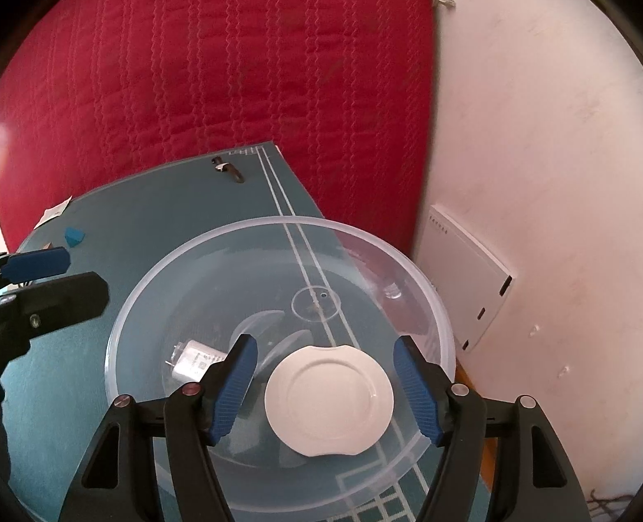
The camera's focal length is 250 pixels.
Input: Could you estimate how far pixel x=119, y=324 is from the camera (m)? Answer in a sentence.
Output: In camera coordinates, pixel x=119, y=324 has a depth of 0.131 m.
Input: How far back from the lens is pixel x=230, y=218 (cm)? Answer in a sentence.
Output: Relative to the camera, pixel x=230, y=218 sits at a depth of 29.8 cm.
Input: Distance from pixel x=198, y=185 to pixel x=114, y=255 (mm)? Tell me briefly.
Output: Straight-line distance, pixel x=114, y=255 to pixel x=198, y=185: 200 mm.
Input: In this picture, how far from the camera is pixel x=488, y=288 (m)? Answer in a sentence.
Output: The estimated depth of pixel x=488, y=288 from the camera is 0.594 m.
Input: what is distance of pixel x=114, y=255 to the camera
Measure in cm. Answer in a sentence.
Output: From where the picture was taken, pixel x=114, y=255 is about 24.7 cm away.
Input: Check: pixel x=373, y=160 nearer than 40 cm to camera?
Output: no
